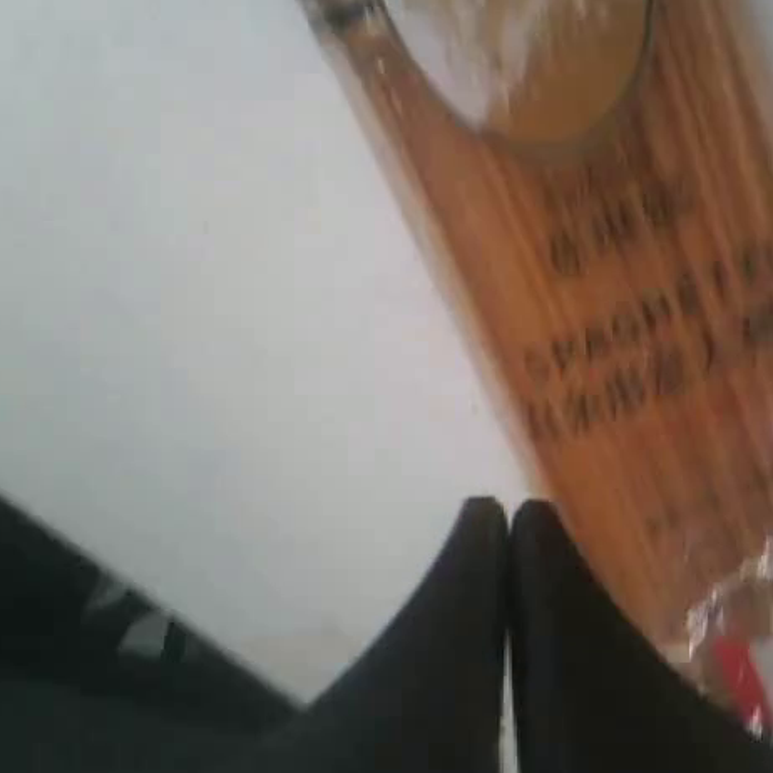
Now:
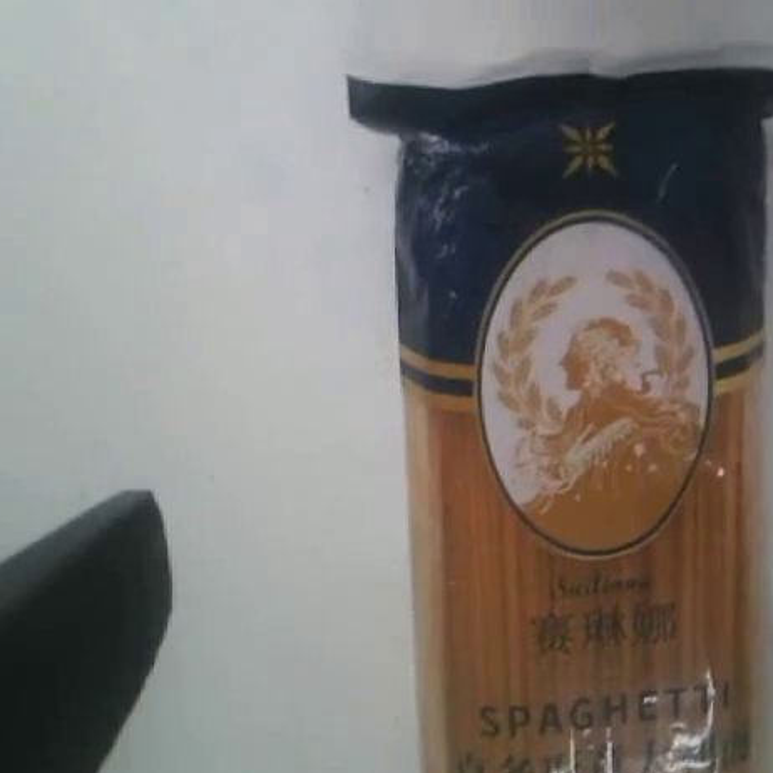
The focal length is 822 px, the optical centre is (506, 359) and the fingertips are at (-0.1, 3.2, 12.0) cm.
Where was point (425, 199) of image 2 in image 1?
out of view
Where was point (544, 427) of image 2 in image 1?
[466, 16]
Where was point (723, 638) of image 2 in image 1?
[749, 191]
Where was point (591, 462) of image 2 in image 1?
[532, 33]
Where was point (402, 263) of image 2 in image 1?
out of view
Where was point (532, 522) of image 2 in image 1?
[500, 133]
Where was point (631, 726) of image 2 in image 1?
[679, 319]
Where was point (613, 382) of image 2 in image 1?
out of view
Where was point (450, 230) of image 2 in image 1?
out of view
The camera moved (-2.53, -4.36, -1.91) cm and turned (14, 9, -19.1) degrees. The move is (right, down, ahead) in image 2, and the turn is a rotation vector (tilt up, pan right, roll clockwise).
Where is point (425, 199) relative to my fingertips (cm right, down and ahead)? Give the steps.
In image 1: out of view, so can't triangulate
Depth: about 18.5 cm
Right of the camera = (x - centre x) * depth / focal length = (425 - 506) * 18.5 / 822 = -1.8 cm
Down from the camera = (y - centre y) * depth / focal length = (199 - 359) * 18.5 / 822 = -3.6 cm
Offset = (right, down, depth) - fingertips = (-1.8, -3.6, 18.5) - (-0.1, 3.2, 12.0) = (-1.7, -6.8, 6.5) cm
Between the fingers? no
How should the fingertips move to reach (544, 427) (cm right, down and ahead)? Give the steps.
In image 1: (466, 16)
Lens distortion: small
With the camera's turn undone = (466, 16) rotated by (-14, -9, 19.1) degrees = (420, 213)
Shift in y = 213 - 427 = -214 px
Pixels from centre = 213 - 359 = -146 px
Depth = (focal length * move down - pixels from centre * move ahead) / shift = (822 * (-4.36) - (-146) * (-1.91)) / (-214) = (-3583.92 - 278.86) / (-214) = -3862.78 / (-214) = 18.1 cm
Right of the camera = (x - centre x) * depth / focal length = (544 - 506) * 18.1 / 822 = 0.8 cm
Down from the camera = (y - centre y) * depth / focal length = (427 - 359) * 18.1 / 822 = 1.5 cm
Offset = (right, down, depth) - fingertips = (0.8, 1.5, 18.1) - (-0.1, 3.2, 12.0) = (0.9, -1.7, 6.1) cm
Between the fingers? no
